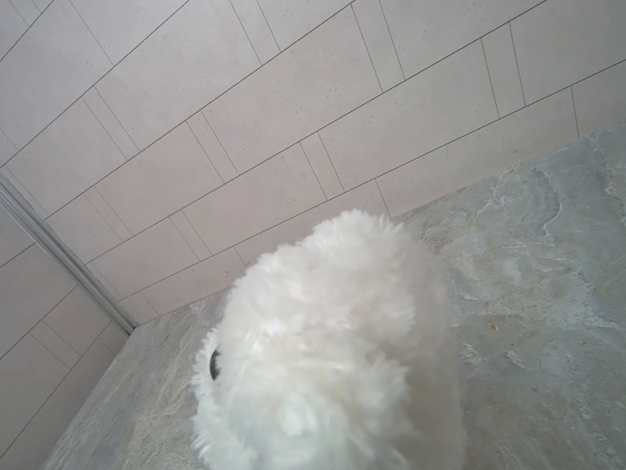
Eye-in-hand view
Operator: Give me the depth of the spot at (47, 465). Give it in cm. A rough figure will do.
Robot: About 53 centimeters.
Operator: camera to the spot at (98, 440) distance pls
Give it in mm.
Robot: 523 millimeters.
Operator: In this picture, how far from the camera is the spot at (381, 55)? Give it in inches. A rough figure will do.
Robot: Around 22 inches.
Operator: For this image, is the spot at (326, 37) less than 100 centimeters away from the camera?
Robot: yes
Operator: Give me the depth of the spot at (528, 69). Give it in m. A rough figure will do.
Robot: Approximately 0.55 meters.
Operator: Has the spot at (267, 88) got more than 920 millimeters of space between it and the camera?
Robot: no
